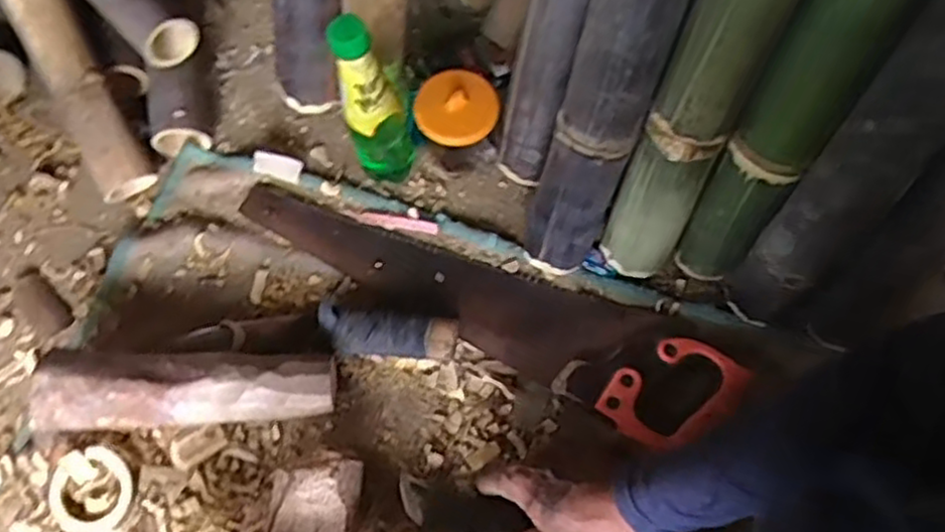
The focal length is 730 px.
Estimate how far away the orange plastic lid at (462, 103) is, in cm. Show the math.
Opposite edges: (412, 107), (501, 107)
Physical size: about 8.4 cm
Apparent size = 501 - 412 = 89 px
Depth = focal length * physical size / apparent size = 730 * 8.4 / 89 = 68.9 cm
